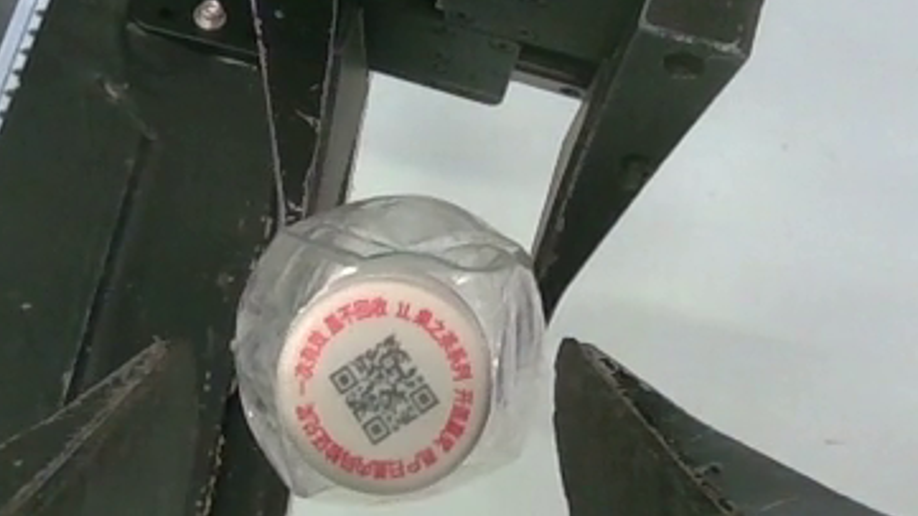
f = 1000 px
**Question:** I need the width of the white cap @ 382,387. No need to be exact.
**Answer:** approx. 3 cm

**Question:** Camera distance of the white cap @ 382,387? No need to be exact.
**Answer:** approx. 13 cm

